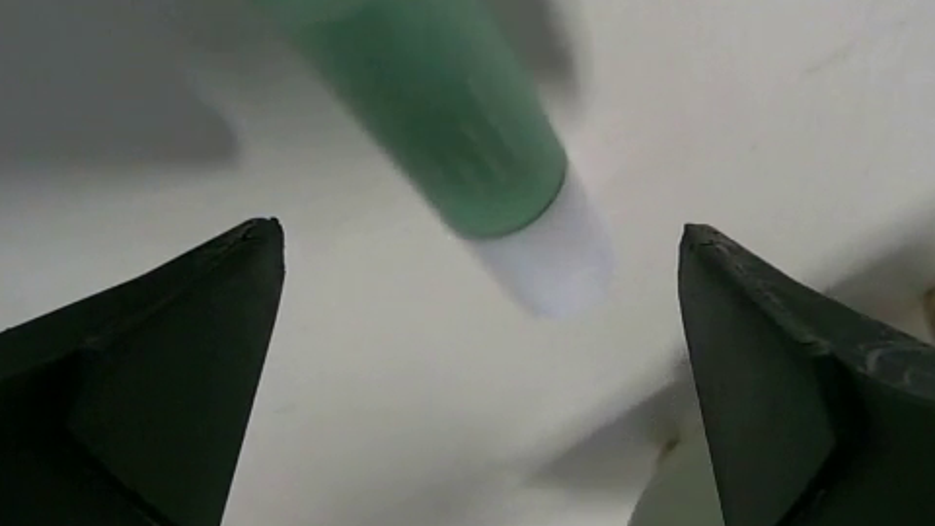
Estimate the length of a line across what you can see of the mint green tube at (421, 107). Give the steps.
Physical size ~ 3.4 cm
Edges: (370, 136), (517, 55)
Apparent size = sqrt((517 - 370)**2 + (136 - 55)**2) = 168 px
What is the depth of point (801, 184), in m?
0.23
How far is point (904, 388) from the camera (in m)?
0.07
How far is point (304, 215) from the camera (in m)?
0.18
